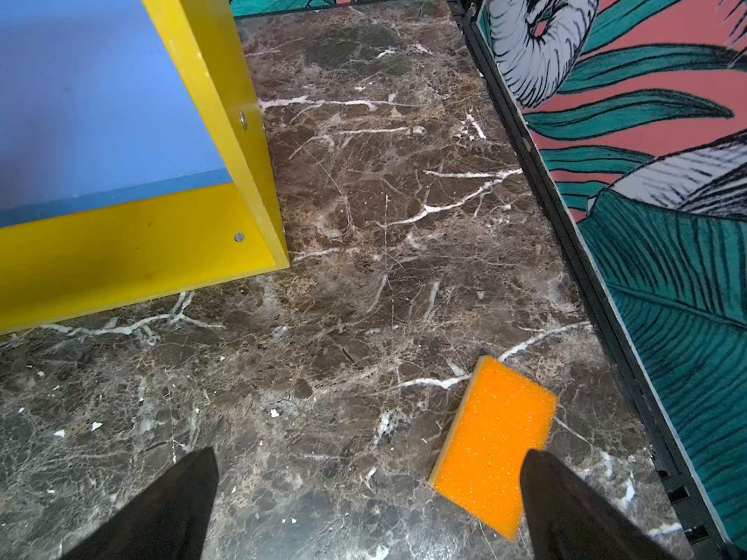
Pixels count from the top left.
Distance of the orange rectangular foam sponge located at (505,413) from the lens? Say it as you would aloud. twenty-seven centimetres
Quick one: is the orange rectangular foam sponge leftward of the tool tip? no
